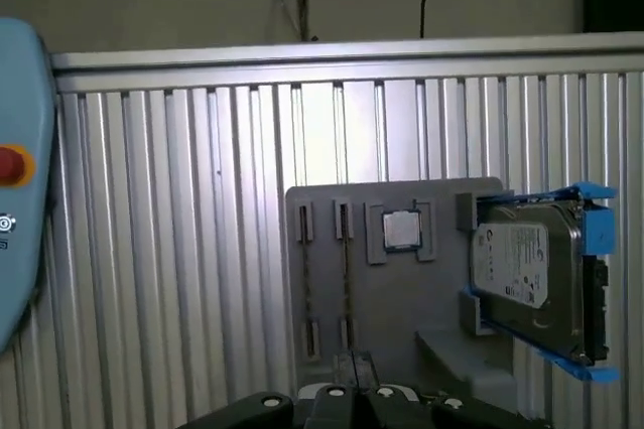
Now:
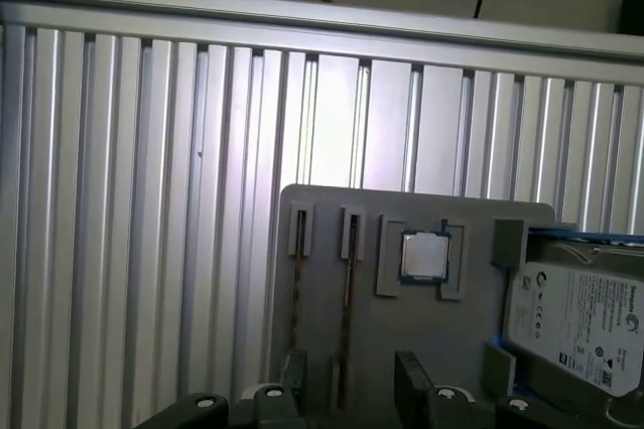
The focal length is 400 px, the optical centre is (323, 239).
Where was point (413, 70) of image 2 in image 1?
[376, 85]
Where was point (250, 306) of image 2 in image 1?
[272, 285]
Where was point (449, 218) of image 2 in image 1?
[418, 197]
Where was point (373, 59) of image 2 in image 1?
[343, 81]
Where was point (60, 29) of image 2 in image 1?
[102, 92]
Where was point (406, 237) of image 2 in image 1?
[385, 216]
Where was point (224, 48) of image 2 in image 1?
[227, 89]
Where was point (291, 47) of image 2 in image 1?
[279, 81]
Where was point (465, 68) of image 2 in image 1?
[416, 79]
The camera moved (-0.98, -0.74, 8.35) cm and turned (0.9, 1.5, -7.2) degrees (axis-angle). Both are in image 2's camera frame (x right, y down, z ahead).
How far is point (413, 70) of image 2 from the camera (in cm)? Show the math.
In image 1: (376, 85)
Lens distortion: small
Corrected for the turn = (376, 85) rotated by (-0.9, -1.5, 7.2) degrees = (383, 100)
Disparity in x = 383 - 413 = -30 px
Pixels from centre = 383 - 323 = 60 px
Depth = (focal length * move right - pixels from centre * move ahead) / disparity = (400 * (-0.98) - 60 * 8.35) / (-30) = (-392 - 501) / (-30) = -893 / (-30) = 29.8 cm
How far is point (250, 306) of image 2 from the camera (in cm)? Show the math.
In image 1: (272, 285)
Lens distortion: small
Corrected for the turn = (272, 285) rotated by (-0.9, -1.5, 7.2) degrees = (255, 284)
Disparity in y = 284 - 306 = -22 px
Pixels from centre = 284 - 239 = 45 px
Depth = (focal length * move down - pixels from centre * move ahead) / disparity = (400 * (-0.74) - 45 * 8.35) / (-22) = (-296 - 375.75) / (-22) = -671.75 / (-22) = 30.5 cm
